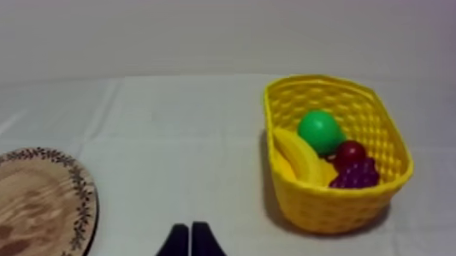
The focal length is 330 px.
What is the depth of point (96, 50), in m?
0.629
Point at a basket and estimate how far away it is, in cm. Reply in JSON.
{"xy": [334, 210], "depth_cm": 32.8}
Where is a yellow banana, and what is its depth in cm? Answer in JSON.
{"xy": [295, 154], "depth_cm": 43.5}
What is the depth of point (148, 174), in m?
0.467
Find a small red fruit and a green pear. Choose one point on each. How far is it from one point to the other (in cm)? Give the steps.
Small red fruit: at (349, 152), depth ~ 42.2 cm
Green pear: at (321, 129), depth ~ 44.2 cm
Offset in the image plane ~ 4.7 cm
Depth offset = 44.2 - 42.2 = 2.0 cm
Total distance = sqrt(offset in the image plane**2 + depth offset**2) = sqrt(4.7**2 + 2.0**2) = 5.1 cm
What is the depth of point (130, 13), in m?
0.580
